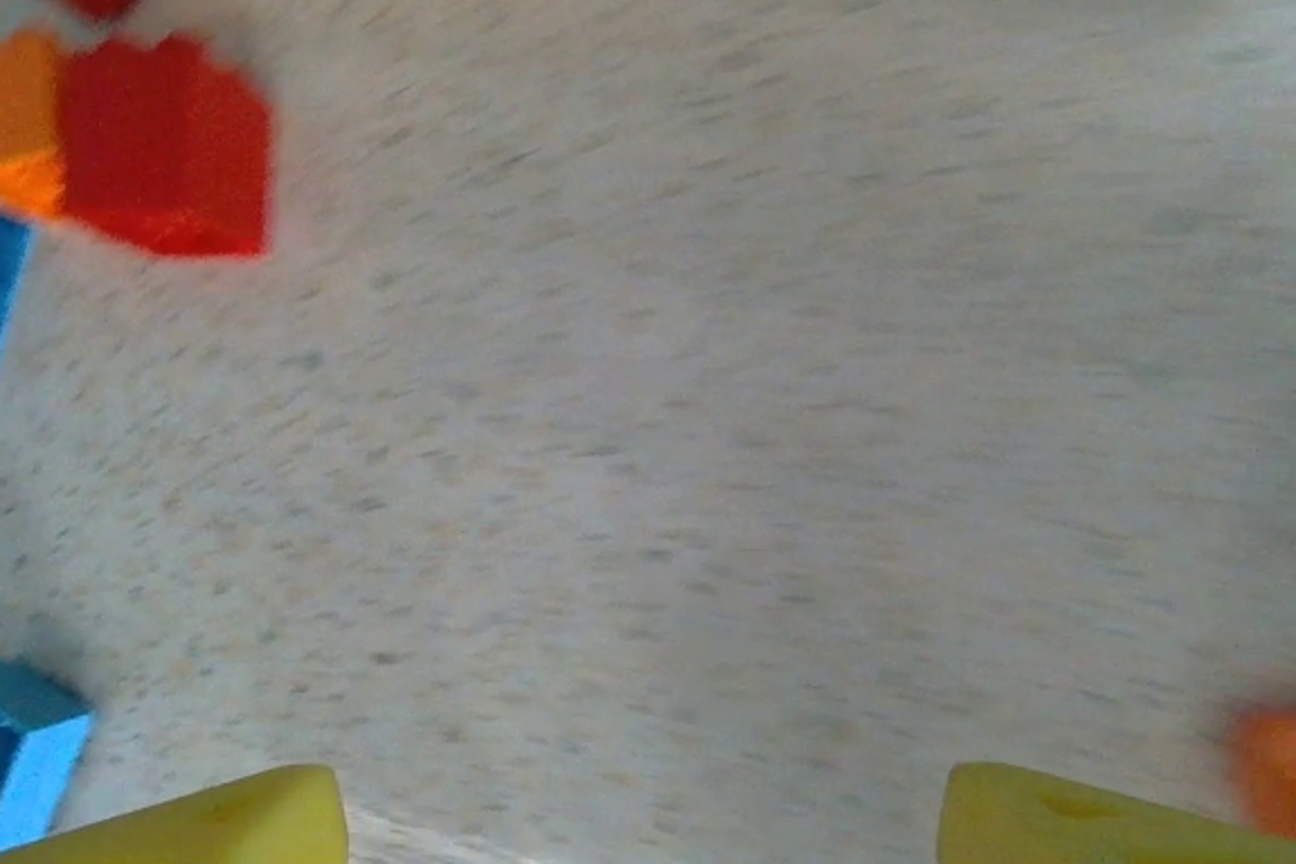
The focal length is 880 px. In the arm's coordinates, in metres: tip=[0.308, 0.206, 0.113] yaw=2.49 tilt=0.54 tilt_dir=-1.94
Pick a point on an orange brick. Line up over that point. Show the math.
Orange brick: pixel (1, 151)
Spot straight below the gripper: (715, 661)
Error right in the picture ≈ -0.155 m
Error up in the picture ≈ 0.116 m
Picture right, in the arm's axes = (cos(yaw), sin(yaw)) = (cos(2.49), sin(2.49)) = (-0.795, 0.606)
Picture up, in the arm's axes = (-sin(yaw), cos(yaw)) = (-0.606, -0.795)
Move = error right × picture right + error up × picture up = -0.155 × (-0.795, 0.606) + 0.116 × (-0.606, -0.795) = (0.053, -0.186) m
New position = tip + move = (0.308, 0.206) + (0.053, -0.186) = (0.361, 0.020) m
Length of the move = √(0.053² + (-0.186)²) = 0.193 m
Lined up before the move (within 0.02 m)? 0.193 ≥ 0.02, so no
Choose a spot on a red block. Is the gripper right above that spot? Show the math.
Red block: pixel (165, 133)
Spot straight below the gripper: (715, 661)
Error right in the picture ≈ -0.112 m
Error up in the picture ≈ 0.116 m
Picture right, in the arm's axes = (cos(yaw), sin(yaw)) = (cos(2.49), sin(2.49)) = (-0.795, 0.606)
Picture up, in the arm's axes = (-sin(yaw), cos(yaw)) = (-0.606, -0.795)
Move = error right × picture right + error up × picture up = -0.112 × (-0.795, 0.606) + 0.116 × (-0.606, -0.795) = (0.019, -0.160) m
New position = tip + move = (0.308, 0.206) + (0.019, -0.160) = (0.327, 0.046) m
Length of the move = √(0.019² + (-0.160)²) = 0.161 m
Lined up (within 0.02 m)? 0.161 ≥ 0.02, so no
